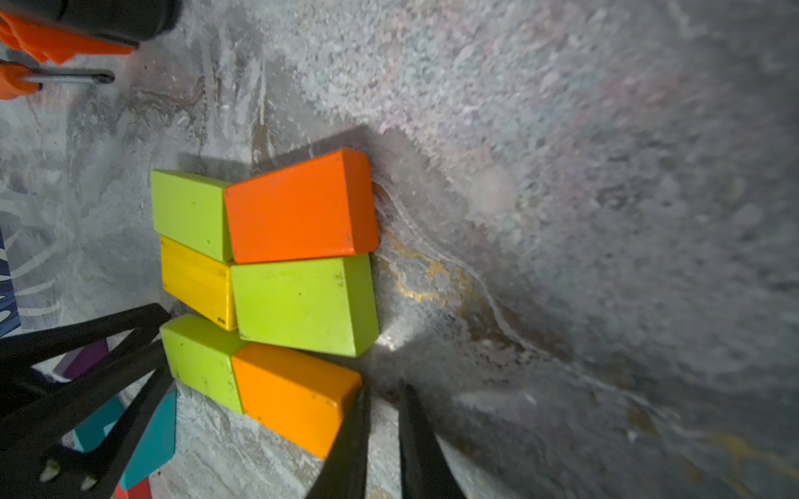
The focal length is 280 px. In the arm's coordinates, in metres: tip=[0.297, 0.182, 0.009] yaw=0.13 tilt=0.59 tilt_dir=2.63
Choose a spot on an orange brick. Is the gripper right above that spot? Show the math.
Orange brick: pixel (294, 397)
Where the gripper would land: (392, 397)
Offset right in the image ≈ -0.029 m
Offset up in the image ≈ 0.000 m
Image right, in the arm's axes = (cos(yaw), sin(yaw)) = (cos(0.13), sin(0.13)) = (0.992, 0.130)
Image up, in the arm's axes = (-sin(yaw), cos(yaw)) = (-0.130, 0.992)
Move = offset right × image right + offset up × image up = -0.029 × (0.992, 0.130) + 0.000 × (-0.130, 0.992) = (-0.029, -0.004) m
Target = tip + move = (0.297, 0.182) + (-0.029, -0.004) = (0.268, 0.178) m
Length of the move = √((-0.029)² + (-0.004)²) = 0.029 m
Lined up (within 0.02 m)? 0.029 ≥ 0.02, so no
